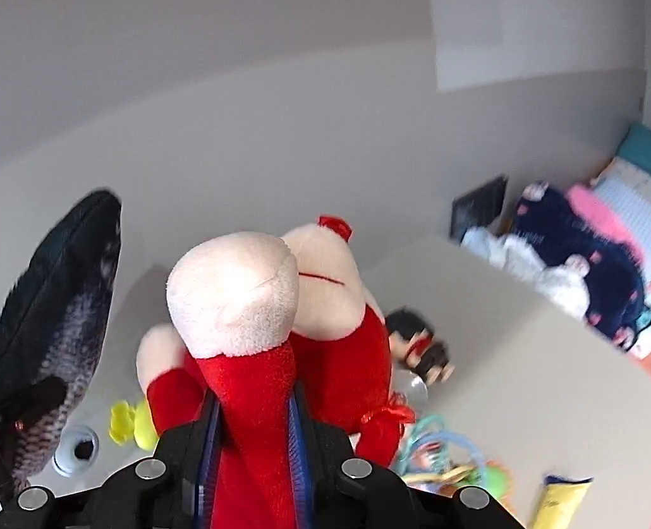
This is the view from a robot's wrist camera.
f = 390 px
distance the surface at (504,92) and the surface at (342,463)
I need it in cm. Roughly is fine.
65 centimetres.
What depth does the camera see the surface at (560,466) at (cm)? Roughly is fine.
28 centimetres.
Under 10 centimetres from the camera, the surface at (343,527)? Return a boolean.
True
